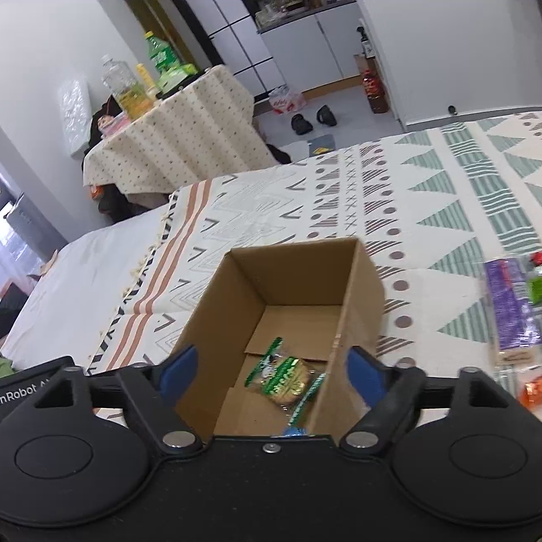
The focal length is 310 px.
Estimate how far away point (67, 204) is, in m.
1.353
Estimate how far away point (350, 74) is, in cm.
215.9
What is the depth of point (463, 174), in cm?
39.8
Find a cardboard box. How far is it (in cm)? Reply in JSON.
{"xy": [317, 294], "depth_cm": 33.5}
